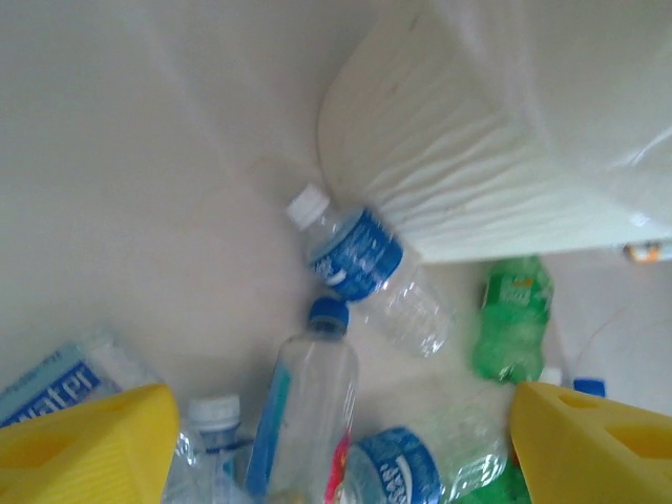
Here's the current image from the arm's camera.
Comparing the blue-labelled bottle seen at column 362, row 263 with point column 597, row 148, the nearer to the camera is point column 597, row 148.
Comparing point column 644, row 34 with point column 42, row 113, the nearer to the camera is point column 644, row 34.
Comparing point column 440, row 28 with point column 397, row 452, the nearer to the camera is point column 440, row 28.
Point column 26, row 323 lies at roughly 0.248 metres from the camera.
Along the camera's viewing axis, point column 374, row 63 is 0.272 metres out.
distance from the blue-labelled bottle seen at column 362, row 263 to point column 26, row 323 is roughly 0.216 metres
